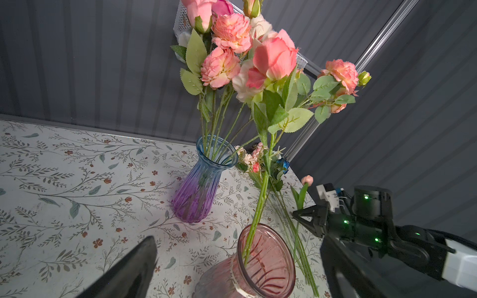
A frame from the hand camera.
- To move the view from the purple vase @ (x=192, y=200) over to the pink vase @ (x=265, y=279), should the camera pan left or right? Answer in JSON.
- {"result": "right"}
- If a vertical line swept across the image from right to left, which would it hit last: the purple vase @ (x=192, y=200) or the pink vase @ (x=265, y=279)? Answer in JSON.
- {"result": "the purple vase"}
